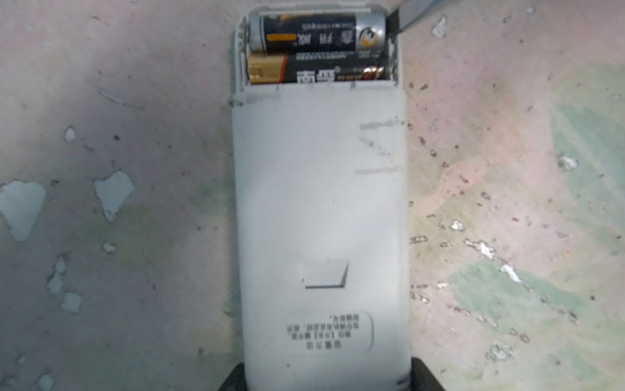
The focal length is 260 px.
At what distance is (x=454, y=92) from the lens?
0.093 metres

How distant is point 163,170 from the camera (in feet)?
0.328

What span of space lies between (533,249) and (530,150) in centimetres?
3.3

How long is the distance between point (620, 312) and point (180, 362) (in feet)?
0.526

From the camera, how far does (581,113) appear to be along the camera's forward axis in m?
0.089

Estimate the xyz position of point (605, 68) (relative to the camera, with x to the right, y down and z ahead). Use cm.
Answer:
(10.1, -4.1, 8.9)

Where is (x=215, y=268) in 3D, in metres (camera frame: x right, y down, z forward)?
(-0.035, 0.025, 0.097)

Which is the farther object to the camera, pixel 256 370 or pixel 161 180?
pixel 161 180

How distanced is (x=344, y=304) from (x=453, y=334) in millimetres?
45

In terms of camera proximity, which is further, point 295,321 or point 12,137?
point 12,137

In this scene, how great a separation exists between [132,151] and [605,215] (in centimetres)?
17.0

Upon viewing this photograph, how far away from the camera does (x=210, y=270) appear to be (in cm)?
9.7

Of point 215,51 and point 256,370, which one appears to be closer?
point 256,370

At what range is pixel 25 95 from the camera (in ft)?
0.344

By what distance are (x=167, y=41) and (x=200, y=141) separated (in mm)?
35

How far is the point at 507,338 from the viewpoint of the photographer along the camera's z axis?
0.289 feet

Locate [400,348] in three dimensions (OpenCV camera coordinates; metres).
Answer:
(0.028, 0.045, 0.078)

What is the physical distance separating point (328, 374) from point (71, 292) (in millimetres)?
99

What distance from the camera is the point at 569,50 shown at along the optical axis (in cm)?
9.1

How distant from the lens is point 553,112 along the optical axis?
0.090 m

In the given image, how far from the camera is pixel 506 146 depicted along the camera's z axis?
0.091m
